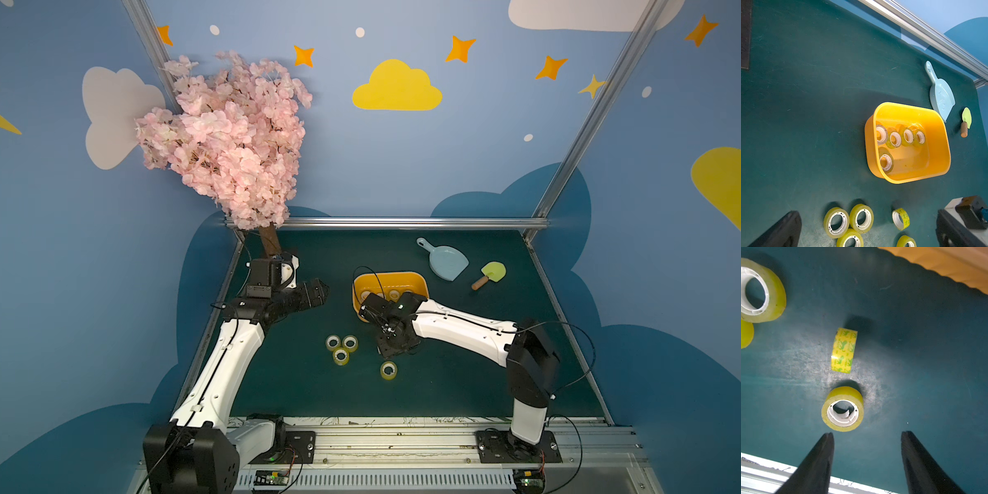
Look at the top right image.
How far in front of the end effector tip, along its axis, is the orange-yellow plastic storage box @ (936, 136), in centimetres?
Around 28.9 cm to go.

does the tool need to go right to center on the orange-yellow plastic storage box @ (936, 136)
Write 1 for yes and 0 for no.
1

